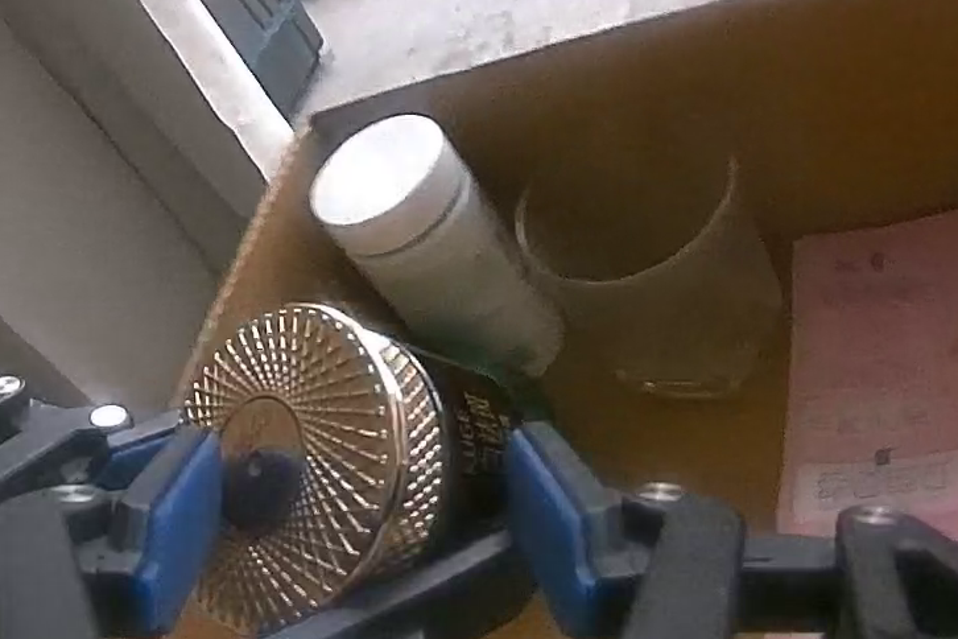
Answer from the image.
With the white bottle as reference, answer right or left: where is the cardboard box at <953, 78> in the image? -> Right
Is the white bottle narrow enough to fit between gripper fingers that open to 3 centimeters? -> Nope
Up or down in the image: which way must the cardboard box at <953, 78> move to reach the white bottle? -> Down
